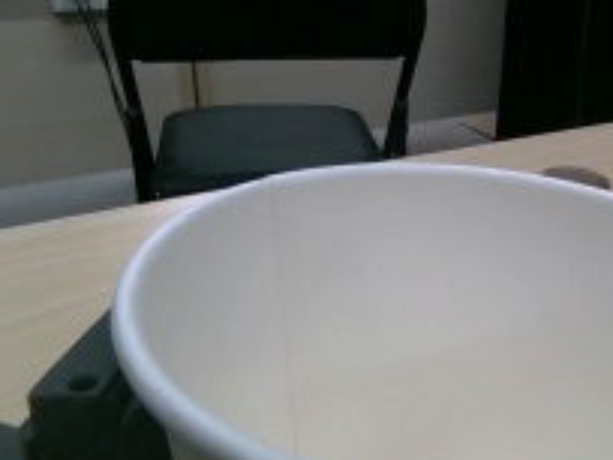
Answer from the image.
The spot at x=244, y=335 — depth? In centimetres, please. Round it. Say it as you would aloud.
Nine centimetres
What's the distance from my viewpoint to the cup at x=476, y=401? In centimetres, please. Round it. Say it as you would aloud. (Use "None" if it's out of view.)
Eleven centimetres
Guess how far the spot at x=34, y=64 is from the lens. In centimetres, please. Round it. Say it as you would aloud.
One hundred thirty-four centimetres
